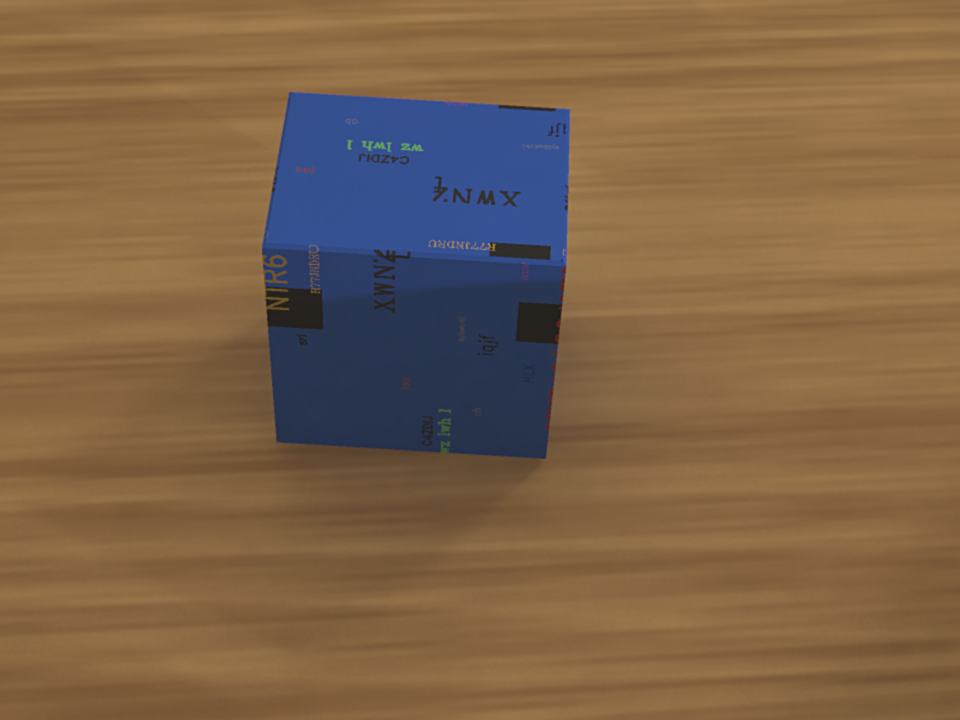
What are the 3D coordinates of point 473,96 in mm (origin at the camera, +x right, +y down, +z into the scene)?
(-2, -73, 511)

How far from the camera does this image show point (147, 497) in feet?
1.370

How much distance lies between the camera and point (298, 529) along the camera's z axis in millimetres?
413

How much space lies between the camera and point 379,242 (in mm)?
380

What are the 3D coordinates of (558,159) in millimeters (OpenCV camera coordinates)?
(17, -44, 398)

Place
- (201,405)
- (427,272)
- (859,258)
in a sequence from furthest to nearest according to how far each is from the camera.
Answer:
(859,258) > (201,405) > (427,272)

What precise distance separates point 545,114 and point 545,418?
6.8cm

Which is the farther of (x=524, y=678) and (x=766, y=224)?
(x=766, y=224)

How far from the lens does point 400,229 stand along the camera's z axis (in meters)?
0.383

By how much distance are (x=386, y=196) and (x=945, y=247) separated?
0.551 ft

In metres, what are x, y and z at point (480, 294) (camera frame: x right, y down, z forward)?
(0.000, -0.014, 0.386)

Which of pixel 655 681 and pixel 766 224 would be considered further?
pixel 766 224

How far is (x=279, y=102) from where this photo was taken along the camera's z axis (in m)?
0.506

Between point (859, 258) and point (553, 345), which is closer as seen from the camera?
point (553, 345)

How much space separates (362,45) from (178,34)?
53mm

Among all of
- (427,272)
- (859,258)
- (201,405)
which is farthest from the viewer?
(859,258)

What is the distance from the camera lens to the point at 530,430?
420mm

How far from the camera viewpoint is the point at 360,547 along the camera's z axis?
411mm

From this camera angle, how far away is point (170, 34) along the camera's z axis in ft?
1.717

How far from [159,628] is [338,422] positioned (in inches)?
2.46

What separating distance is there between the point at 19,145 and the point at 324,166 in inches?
5.25

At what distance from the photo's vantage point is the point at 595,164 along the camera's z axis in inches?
19.48

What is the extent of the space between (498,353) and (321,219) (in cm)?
4.9
